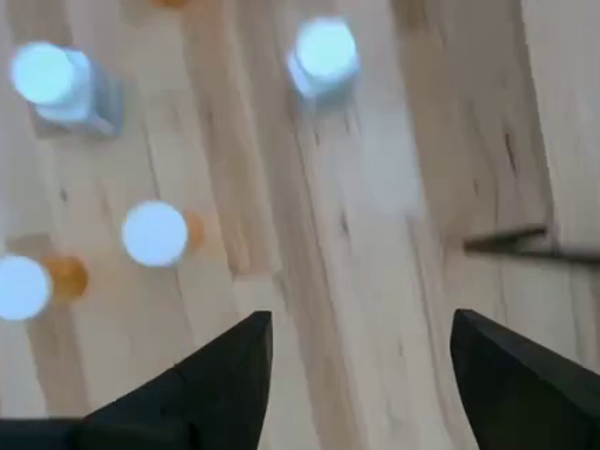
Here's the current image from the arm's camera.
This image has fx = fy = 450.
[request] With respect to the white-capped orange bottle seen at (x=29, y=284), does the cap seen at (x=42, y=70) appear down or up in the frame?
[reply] up
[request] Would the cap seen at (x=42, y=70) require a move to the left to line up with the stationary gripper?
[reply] no
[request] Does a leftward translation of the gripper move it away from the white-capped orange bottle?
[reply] no
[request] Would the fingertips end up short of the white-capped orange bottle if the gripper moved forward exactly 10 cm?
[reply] yes
